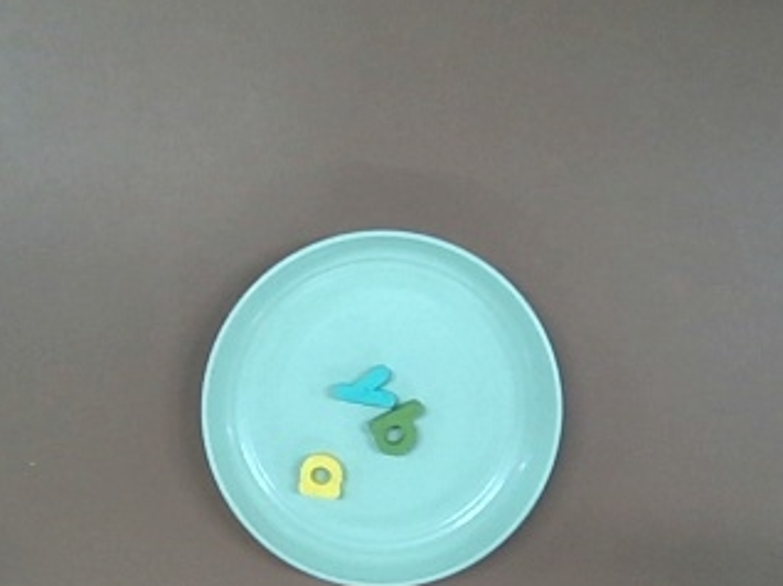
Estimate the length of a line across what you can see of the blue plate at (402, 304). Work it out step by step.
Real size ≈ 19.6 cm
Opposite edges: (203, 409), (560, 409)
Size in pixels = 560 - 203 = 357 px
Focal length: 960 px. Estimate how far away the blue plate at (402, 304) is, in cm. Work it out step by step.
Depth = focal length × real size / size in pixels = 960 × 19.6 / 357 = 52.7 cm
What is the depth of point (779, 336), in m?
0.54
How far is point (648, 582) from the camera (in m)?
0.56
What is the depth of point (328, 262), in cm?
51.9
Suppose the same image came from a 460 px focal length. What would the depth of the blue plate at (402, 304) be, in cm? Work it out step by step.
Depth = focal length × real size / size in pixels = 460 × 19.6 / 357 = 25.3 cm
